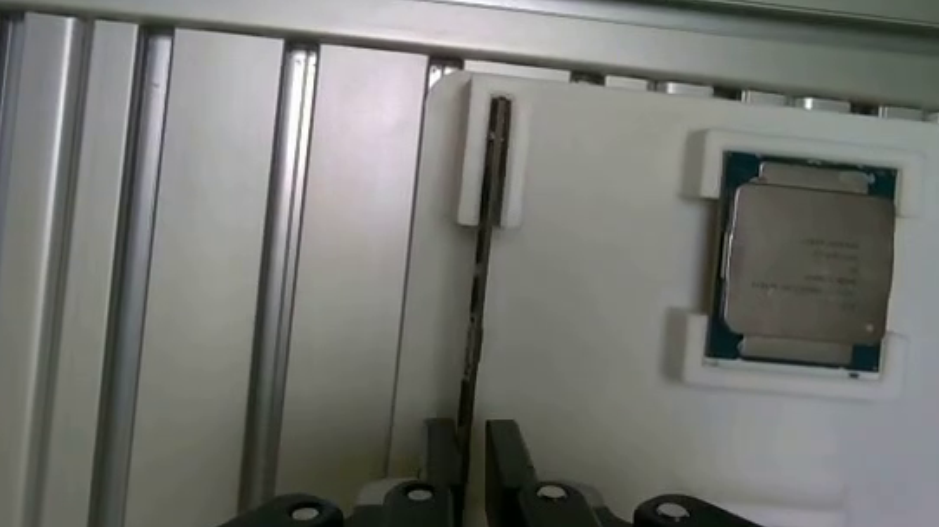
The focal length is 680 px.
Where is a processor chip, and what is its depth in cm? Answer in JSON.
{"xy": [806, 224], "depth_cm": 17.0}
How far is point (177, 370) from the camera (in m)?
0.183
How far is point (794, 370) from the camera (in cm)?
17.2
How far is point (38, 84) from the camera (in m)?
0.183
